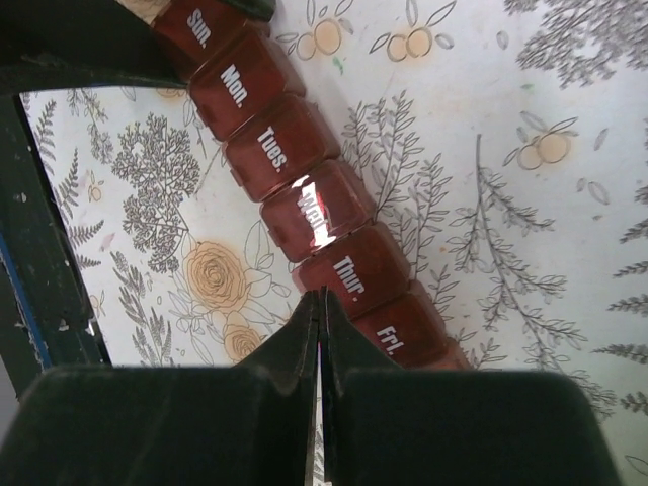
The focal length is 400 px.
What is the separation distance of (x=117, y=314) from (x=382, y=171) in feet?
0.629

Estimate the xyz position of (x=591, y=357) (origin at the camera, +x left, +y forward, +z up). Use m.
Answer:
(-0.102, 0.150, -0.042)

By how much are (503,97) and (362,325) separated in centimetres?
9.8

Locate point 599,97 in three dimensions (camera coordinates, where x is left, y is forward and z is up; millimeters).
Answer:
(-90, 129, 49)

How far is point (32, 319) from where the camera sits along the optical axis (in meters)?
0.292

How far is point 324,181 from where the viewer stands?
149mm

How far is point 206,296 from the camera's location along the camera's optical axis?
0.713ft

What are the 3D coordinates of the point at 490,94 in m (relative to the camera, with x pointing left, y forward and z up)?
(-0.059, 0.141, 0.054)

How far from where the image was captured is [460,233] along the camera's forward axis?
0.157 meters

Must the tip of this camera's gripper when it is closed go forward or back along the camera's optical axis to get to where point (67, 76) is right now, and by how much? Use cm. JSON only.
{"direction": "back", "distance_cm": 2.1}

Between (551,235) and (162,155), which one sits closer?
(551,235)

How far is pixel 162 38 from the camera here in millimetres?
158

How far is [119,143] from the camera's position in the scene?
0.213 meters

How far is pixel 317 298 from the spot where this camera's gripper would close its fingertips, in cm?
1.6

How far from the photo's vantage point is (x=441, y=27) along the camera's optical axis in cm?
14.1

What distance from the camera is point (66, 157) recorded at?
0.232m

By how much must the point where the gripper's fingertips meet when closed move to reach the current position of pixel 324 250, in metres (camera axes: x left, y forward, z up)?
(-0.001, 0.005, 0.018)

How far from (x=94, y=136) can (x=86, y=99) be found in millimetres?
19

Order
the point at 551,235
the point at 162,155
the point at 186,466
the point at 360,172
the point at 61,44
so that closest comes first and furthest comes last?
the point at 186,466 < the point at 61,44 < the point at 551,235 < the point at 360,172 < the point at 162,155

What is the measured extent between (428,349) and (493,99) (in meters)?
0.094

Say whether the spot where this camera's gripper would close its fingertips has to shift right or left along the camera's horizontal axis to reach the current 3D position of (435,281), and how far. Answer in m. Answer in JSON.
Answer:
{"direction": "right", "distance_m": 0.048}

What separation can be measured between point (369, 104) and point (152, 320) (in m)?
0.178

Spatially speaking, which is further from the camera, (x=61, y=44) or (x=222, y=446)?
(x=61, y=44)

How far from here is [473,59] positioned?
0.140 metres

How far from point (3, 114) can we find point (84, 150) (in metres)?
0.079

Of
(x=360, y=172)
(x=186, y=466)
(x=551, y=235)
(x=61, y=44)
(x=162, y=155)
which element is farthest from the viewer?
(x=162, y=155)

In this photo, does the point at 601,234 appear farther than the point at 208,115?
No
